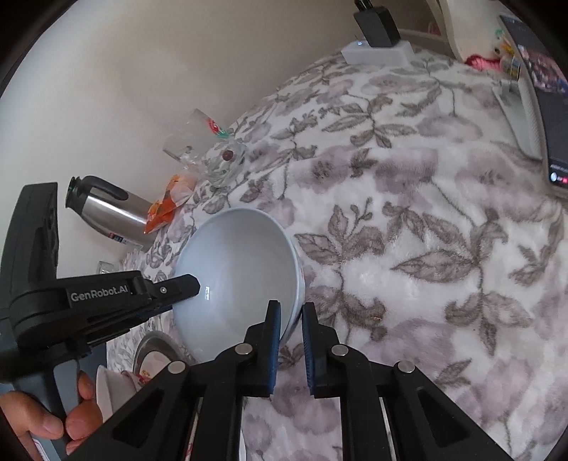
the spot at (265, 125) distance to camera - 32.0 cm
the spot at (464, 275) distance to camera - 10.9 cm
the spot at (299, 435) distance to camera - 13.3 cm
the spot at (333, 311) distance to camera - 15.8 cm
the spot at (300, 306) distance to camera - 12.7 cm
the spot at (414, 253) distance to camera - 13.6 cm
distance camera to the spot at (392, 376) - 6.4 cm
